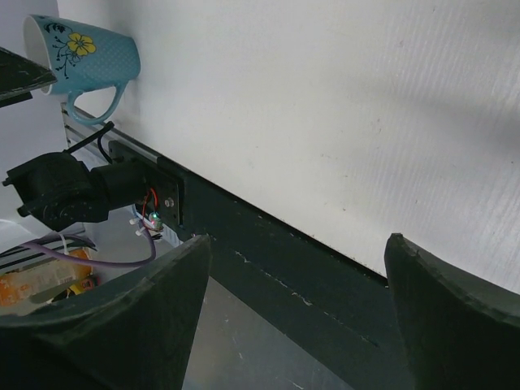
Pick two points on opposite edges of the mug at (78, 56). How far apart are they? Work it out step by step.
True size ~ 9.8 cm
Endpoints: (66, 108), (87, 24)
Size in pixels = sqrt((87 - 66)**2 + (108 - 24)**2) = 87 px
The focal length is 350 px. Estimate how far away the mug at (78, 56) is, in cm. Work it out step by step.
Depth = focal length * true size / size in pixels = 350 * 9.8 / 87 = 39.4 cm
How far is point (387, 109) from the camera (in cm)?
24.7
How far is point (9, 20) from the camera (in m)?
0.568
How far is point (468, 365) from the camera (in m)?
0.078
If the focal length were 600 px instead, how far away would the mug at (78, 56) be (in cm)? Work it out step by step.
Depth = focal length * true size / size in pixels = 600 * 9.8 / 87 = 67.6 cm
